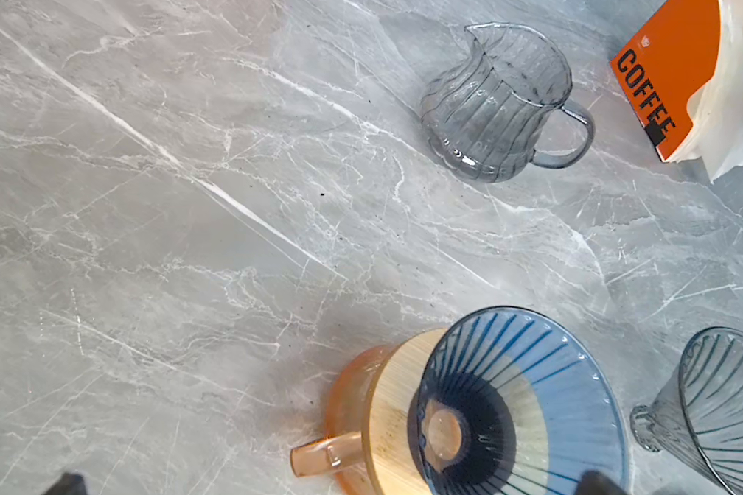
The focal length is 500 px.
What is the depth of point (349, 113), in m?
0.44
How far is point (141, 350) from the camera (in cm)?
31.5
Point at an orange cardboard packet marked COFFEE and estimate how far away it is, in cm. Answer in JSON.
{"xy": [664, 66], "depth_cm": 50.5}
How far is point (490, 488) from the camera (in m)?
0.24
